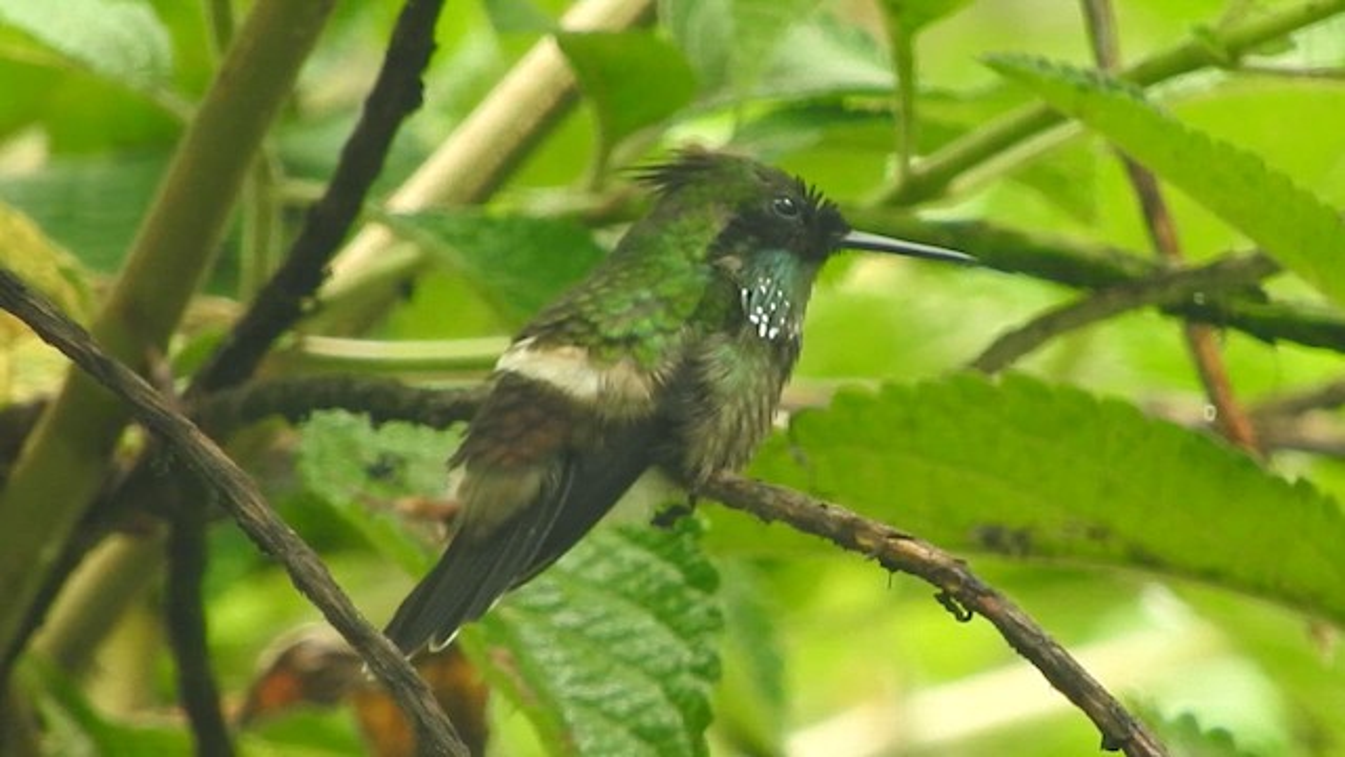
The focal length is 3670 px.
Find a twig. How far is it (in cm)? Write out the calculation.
Location: (1123, 303)
Endpoints: (969, 364), (1270, 259)
Size in the image = √((1270 - 969)² + (364 - 259)²) = 319 px
True size ≈ 3.3 cm
Depth = focal length × true size / size in the image = 3670 × 3.3 / 319 = 38.0 cm
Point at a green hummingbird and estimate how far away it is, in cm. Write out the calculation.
Location: (635, 377)
Endpoints: (391, 638), (808, 188)
Size in the image = √((808 - 391)² + (638 - 188)²) = 614 px
True size ≈ 5.8 cm
Depth = focal length × true size / size in the image = 3670 × 5.8 / 614 = 34.7 cm
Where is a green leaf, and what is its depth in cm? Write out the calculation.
Location: (505, 255)
Endpoints: (389, 226), (585, 272)
Size in the image = √((585 - 389)² + (272 - 226)²) = 201 px
True size ≈ 2.1 cm
Depth = focal length × true size / size in the image = 3670 × 2.1 / 201 = 38.3 cm
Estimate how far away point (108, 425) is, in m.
0.359
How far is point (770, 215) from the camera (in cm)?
37.2
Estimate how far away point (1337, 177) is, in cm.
47.3
